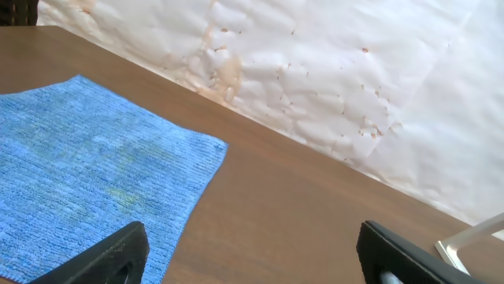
### Along the approach vector, what's the offset from the TCP to the blue cloth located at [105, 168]? In inches, please.
About 7.3 inches

### Relative to the gripper, how far over to the left or right is the blue cloth? In inches, please.
Left by 7.4 inches

